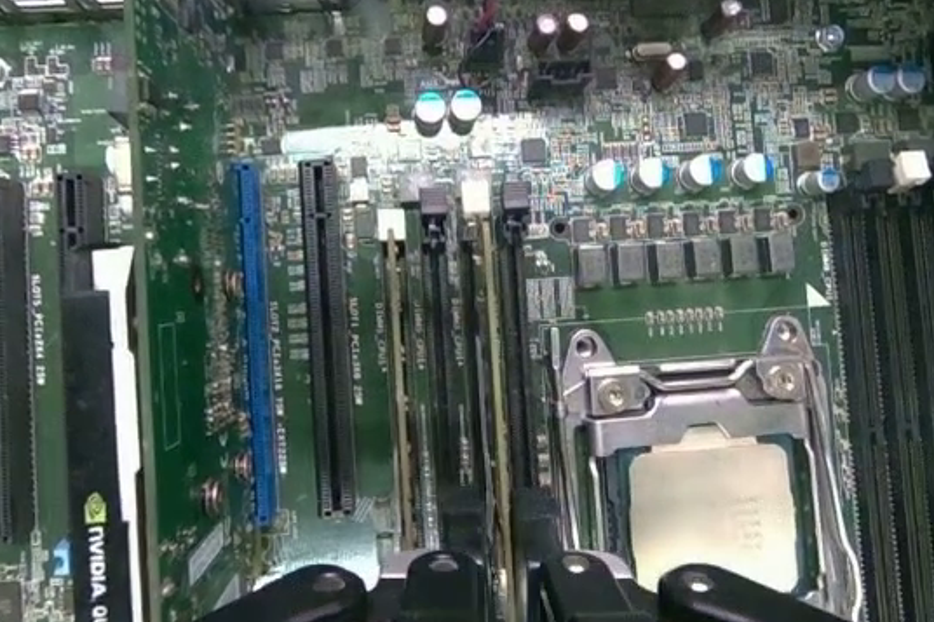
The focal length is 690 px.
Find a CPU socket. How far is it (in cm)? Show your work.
Position in the image: (720, 497)
Edges: (565, 483), (836, 466)
Apparent size = √((836 - 565)² + (483 - 466)²) = 272 px
True size ≈ 7.4 cm
Depth = focal length × true size / apparent size = 690 × 7.4 / 272 = 18.8 cm
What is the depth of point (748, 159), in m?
0.18
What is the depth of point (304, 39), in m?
0.19
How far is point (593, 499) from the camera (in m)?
0.18
